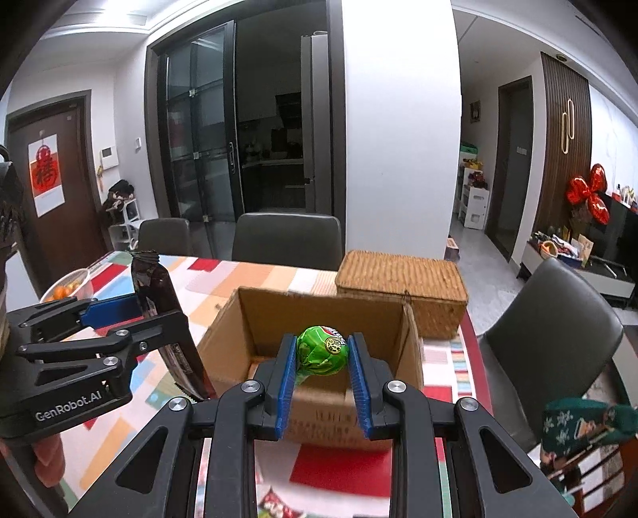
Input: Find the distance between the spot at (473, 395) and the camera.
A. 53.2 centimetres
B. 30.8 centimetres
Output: B
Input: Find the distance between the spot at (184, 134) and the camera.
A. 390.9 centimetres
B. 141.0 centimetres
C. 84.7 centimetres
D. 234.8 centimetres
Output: B
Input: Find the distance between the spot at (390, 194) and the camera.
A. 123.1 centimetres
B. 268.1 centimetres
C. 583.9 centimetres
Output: A
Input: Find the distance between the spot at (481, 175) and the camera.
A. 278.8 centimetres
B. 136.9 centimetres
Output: A
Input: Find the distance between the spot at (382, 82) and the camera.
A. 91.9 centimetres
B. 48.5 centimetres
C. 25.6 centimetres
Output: A
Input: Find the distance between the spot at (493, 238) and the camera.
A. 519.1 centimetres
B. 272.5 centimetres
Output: B
